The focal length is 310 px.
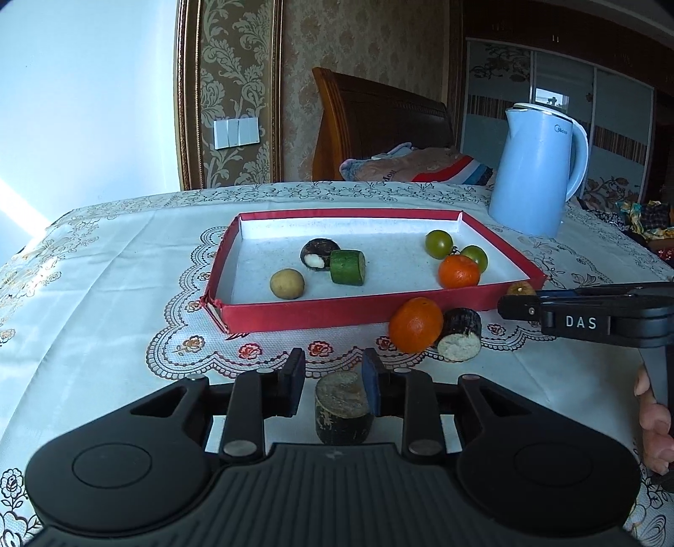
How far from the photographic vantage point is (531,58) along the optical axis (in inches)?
90.86

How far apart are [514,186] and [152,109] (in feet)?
2.88

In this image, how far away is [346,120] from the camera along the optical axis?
1.20 m

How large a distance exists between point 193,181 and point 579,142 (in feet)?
3.17

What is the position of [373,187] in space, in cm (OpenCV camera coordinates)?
(8.4, -19.6, 64.4)

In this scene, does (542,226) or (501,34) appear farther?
(501,34)

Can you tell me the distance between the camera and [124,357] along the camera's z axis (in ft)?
0.67

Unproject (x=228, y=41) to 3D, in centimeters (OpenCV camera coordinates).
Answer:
(-31.7, -72.4, 71.0)

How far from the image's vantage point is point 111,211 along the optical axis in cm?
51.4

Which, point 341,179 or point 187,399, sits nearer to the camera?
point 187,399

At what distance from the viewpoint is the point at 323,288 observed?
30.1 centimetres

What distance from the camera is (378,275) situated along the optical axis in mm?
326

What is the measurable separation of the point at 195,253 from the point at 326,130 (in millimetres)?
1027

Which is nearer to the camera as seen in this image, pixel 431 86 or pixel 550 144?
pixel 550 144

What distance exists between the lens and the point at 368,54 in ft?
4.44

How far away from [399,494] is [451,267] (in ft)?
0.88

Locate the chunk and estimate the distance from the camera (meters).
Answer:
[337,404], 0.138 meters

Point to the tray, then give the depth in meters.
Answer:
(295, 313), 0.232 meters

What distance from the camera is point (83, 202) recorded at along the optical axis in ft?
2.04
